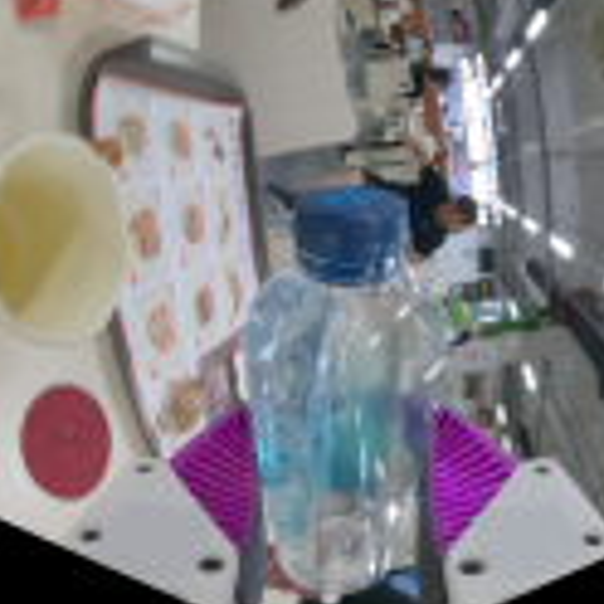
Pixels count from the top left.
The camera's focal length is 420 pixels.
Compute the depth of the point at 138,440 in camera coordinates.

Approx. 33.9 cm

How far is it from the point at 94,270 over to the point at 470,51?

Approx. 725.8 cm

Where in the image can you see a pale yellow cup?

51,236

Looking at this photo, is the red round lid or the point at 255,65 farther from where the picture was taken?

The point at 255,65

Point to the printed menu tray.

177,187

